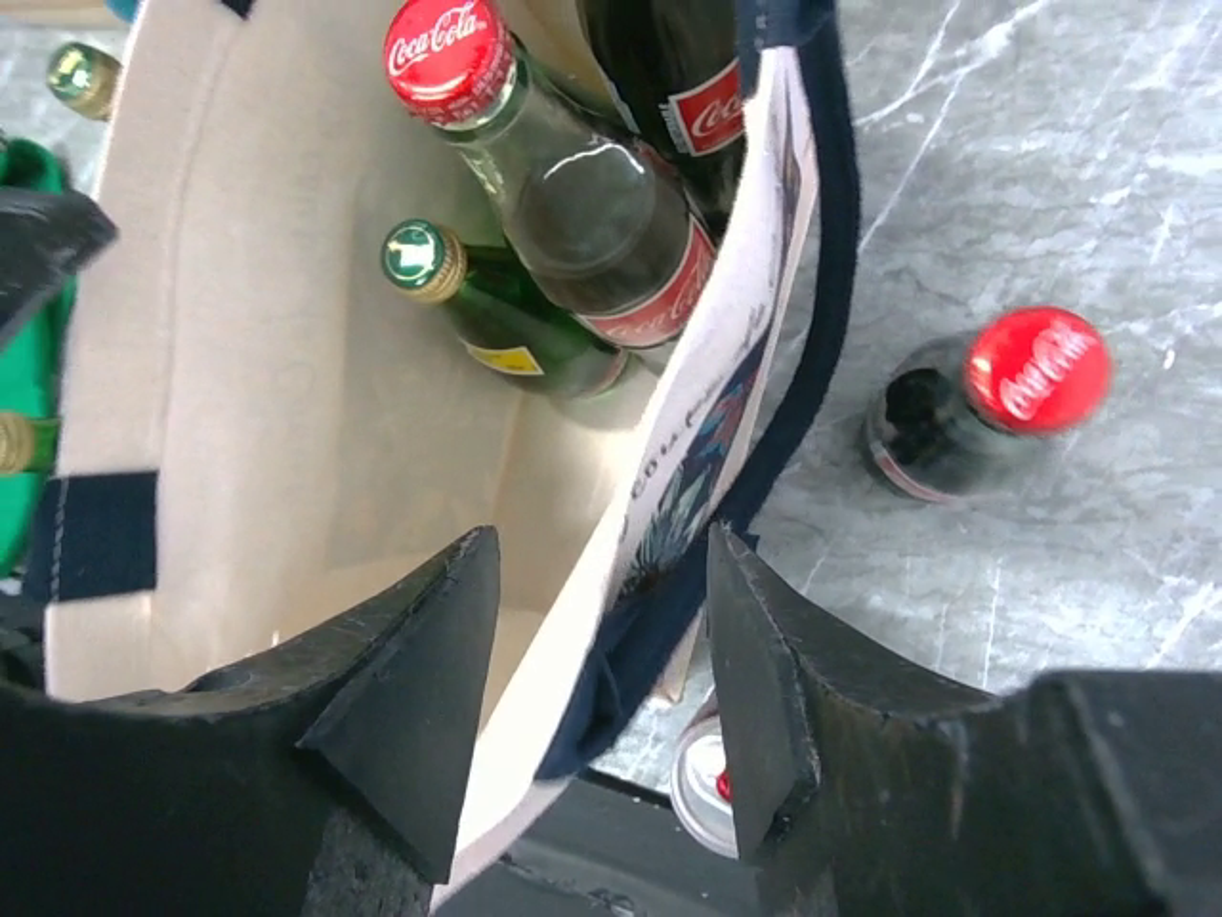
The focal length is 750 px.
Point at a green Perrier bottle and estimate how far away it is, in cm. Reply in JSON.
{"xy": [503, 316], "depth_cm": 30.9}
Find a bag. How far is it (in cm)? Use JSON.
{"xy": [287, 430], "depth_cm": 28.1}
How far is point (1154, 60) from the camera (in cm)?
36.8
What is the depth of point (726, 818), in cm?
27.5
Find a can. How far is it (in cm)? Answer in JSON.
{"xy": [701, 807], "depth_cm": 27.8}
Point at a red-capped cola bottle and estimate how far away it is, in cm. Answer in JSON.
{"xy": [600, 220], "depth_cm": 21.6}
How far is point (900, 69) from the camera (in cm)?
40.1
